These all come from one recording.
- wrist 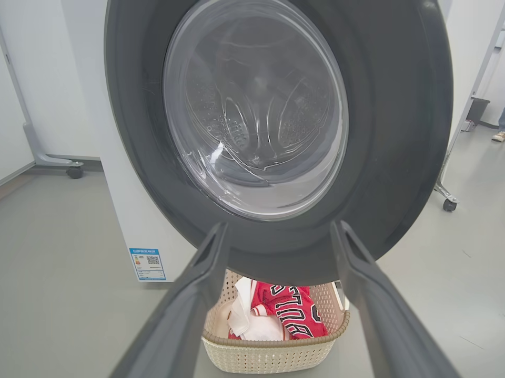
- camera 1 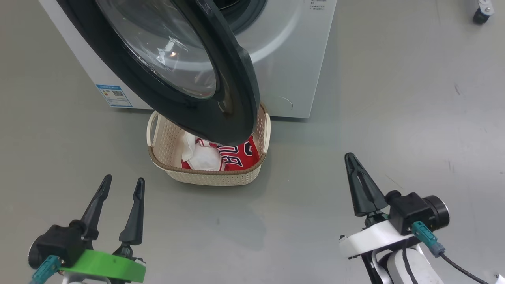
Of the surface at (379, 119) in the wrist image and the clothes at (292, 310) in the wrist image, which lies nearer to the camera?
surface at (379, 119) in the wrist image
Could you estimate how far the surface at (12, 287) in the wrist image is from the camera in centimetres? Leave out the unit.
56.5
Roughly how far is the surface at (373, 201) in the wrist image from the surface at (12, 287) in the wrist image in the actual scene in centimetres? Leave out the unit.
74.1
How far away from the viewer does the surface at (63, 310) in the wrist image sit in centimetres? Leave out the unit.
54.3
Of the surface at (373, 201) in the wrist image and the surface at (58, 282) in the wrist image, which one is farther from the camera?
surface at (58, 282) in the wrist image
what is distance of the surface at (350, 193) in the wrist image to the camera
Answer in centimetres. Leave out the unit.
28.7
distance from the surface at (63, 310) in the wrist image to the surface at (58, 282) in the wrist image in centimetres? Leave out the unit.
8.2
